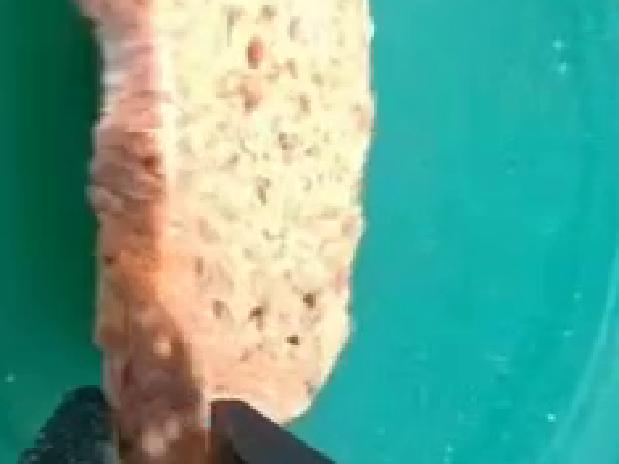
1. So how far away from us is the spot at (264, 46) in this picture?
Roughly 5.0 in
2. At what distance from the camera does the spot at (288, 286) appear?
Roughly 5.1 in
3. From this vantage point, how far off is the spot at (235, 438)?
Roughly 3.6 in
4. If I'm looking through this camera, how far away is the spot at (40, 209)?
Roughly 4.8 in
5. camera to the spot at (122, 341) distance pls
Roughly 4.1 in
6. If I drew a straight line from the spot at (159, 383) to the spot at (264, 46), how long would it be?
Roughly 2.0 in
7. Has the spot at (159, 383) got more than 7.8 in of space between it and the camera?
No
